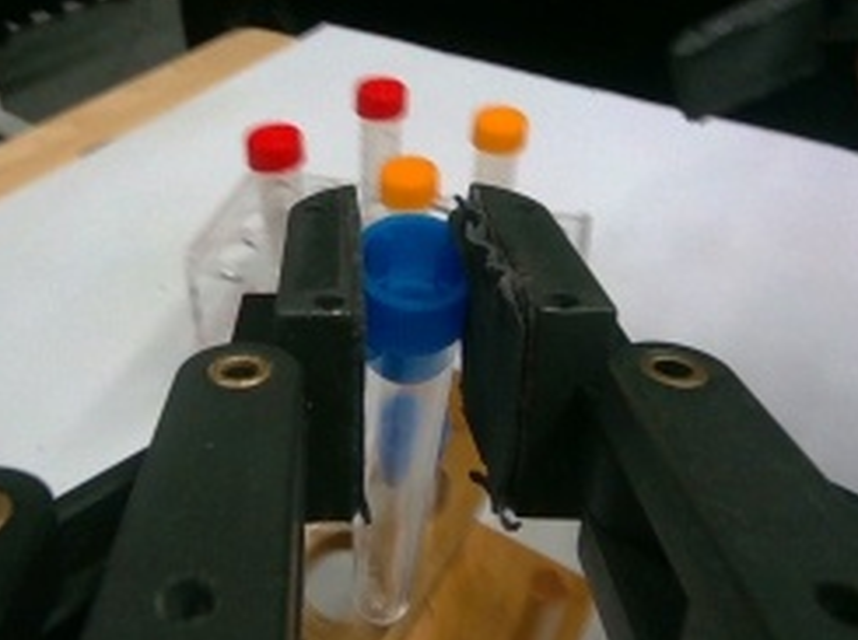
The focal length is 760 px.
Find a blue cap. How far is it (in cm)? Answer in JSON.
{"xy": [414, 267], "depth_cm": 9.1}
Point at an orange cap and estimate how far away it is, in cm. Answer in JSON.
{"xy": [502, 127], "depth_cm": 29.0}
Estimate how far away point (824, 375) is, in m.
0.34
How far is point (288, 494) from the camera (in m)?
0.06
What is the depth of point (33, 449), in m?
0.32
